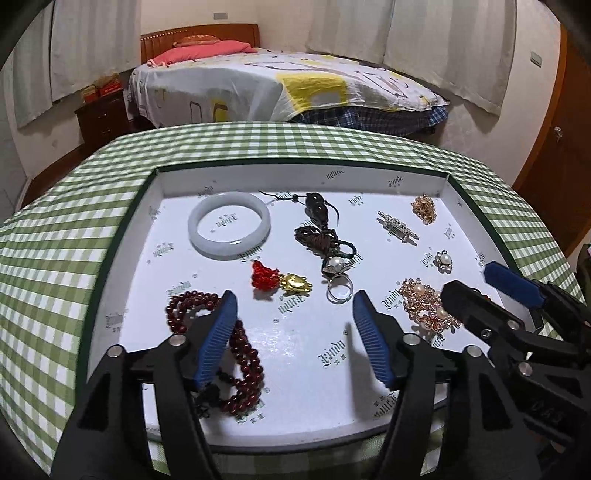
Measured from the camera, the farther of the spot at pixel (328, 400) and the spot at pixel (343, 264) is the spot at pixel (343, 264).
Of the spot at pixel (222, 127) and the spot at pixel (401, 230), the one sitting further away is the spot at pixel (222, 127).
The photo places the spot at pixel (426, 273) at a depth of 6.7 in.
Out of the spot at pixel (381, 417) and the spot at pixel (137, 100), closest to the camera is the spot at pixel (381, 417).
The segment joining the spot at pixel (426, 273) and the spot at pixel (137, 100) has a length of 79.7 in.
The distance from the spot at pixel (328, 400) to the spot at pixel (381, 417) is 1.4 in.
